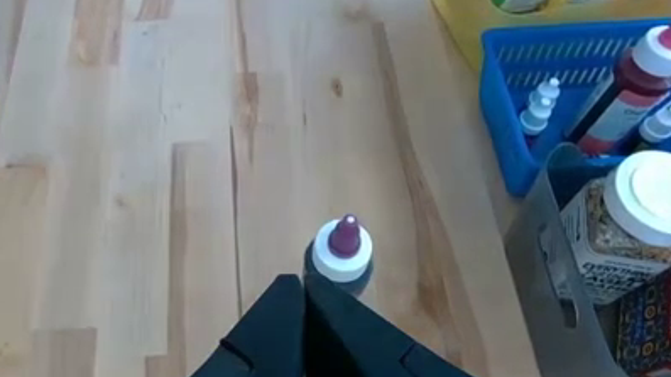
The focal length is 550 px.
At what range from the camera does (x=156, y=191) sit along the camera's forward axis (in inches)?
14.66

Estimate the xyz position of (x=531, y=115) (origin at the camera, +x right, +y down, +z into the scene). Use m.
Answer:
(0.128, -0.048, 0.388)

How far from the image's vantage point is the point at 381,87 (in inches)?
17.32

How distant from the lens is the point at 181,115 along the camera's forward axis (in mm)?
408

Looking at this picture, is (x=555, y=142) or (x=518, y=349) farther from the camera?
(x=555, y=142)

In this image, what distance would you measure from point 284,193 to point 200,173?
0.205 ft

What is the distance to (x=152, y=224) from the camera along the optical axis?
14.17 inches

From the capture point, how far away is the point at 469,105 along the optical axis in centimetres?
43.8

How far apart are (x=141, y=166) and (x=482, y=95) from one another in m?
0.25

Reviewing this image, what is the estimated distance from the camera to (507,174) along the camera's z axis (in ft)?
1.27

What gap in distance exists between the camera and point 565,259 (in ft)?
0.96

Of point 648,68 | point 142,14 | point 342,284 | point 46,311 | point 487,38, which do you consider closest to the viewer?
point 342,284

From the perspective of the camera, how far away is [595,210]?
296mm

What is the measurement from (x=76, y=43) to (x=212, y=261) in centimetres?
23.1

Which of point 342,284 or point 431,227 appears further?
point 431,227

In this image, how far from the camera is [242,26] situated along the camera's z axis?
461 mm

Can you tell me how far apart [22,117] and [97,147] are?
68 mm

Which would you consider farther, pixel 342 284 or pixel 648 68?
pixel 648 68

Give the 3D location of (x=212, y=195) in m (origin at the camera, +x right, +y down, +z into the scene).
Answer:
(-0.086, 0.005, 0.375)

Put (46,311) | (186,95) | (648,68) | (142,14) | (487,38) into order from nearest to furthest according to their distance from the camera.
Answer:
(46,311), (648,68), (487,38), (186,95), (142,14)

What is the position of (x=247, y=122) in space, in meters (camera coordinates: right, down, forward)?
(-0.067, -0.049, 0.410)

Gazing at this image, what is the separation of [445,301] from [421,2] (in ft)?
0.88

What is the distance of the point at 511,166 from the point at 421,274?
3.63 inches
